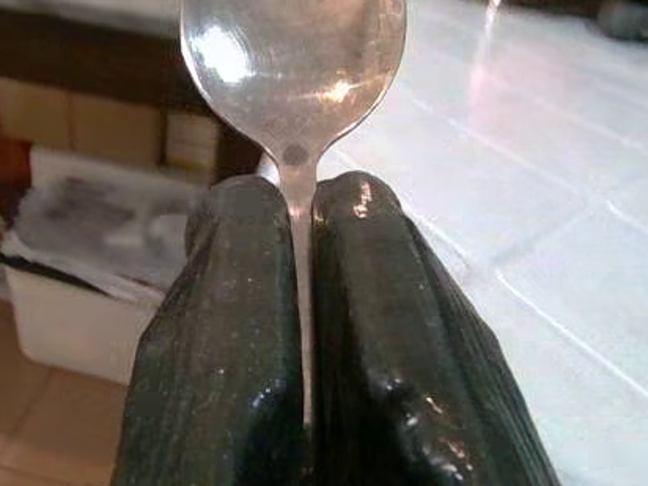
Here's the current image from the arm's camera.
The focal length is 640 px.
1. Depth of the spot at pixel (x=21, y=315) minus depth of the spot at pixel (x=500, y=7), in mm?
Depth difference is 235 mm.
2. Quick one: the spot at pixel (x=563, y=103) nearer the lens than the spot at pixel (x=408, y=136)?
no
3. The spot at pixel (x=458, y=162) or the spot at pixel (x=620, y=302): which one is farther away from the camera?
The spot at pixel (x=458, y=162) is further away.
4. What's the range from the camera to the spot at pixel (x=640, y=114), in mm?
I'd estimate 499 mm.
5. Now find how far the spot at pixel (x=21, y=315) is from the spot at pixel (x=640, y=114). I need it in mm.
Roughly 928 mm in a straight line.
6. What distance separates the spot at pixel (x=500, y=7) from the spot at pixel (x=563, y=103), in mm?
About 355 mm apart.
